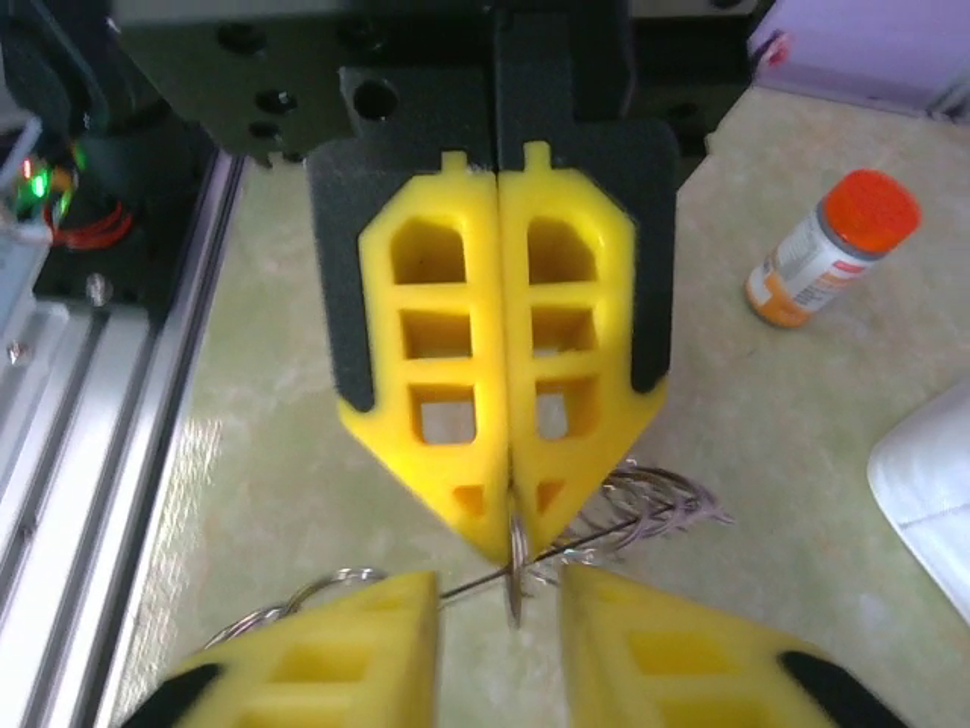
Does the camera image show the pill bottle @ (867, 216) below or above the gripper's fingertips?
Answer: Above
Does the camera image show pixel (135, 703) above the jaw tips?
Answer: No
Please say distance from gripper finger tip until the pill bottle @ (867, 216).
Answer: About 0.355 metres
